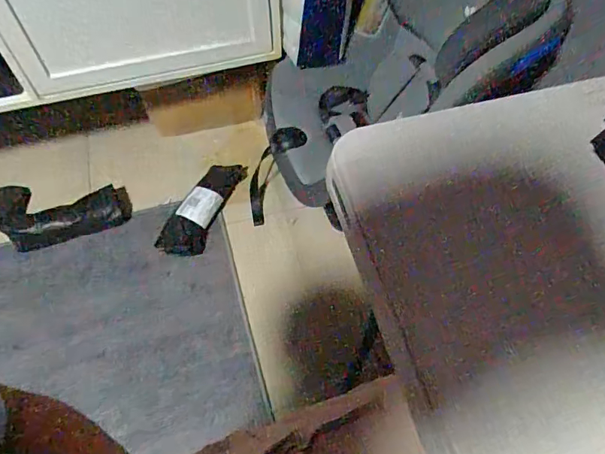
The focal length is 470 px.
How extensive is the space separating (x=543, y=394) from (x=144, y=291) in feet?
3.062

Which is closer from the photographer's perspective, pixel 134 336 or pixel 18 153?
pixel 134 336

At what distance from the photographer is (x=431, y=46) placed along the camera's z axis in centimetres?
111.4

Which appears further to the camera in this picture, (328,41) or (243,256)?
(243,256)

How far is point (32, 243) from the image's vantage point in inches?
48.18

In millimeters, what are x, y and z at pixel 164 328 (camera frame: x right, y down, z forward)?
(-326, 240, 1113)

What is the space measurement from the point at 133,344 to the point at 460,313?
0.814m

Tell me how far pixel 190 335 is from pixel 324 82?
2.391 feet

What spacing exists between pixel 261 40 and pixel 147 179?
0.604 metres

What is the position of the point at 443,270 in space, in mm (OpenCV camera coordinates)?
(160, 50, 528)

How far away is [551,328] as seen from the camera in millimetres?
517

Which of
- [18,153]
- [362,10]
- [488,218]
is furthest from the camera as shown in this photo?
[18,153]

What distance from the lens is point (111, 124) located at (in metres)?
1.344

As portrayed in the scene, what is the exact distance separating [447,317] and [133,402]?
0.784m

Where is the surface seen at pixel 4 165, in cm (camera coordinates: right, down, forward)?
(-85.5, -17.6, 136.3)

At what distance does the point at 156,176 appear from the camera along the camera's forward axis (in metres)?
1.460

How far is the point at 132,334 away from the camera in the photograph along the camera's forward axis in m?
1.107

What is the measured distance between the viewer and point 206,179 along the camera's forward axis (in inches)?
51.26

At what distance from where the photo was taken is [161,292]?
1162 millimetres

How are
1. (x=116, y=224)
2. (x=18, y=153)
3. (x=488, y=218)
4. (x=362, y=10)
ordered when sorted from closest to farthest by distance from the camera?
1. (x=488, y=218)
2. (x=362, y=10)
3. (x=116, y=224)
4. (x=18, y=153)

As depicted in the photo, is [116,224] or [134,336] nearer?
[134,336]

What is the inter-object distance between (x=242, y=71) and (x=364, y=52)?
0.319 metres

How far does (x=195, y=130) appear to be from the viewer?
1394 mm
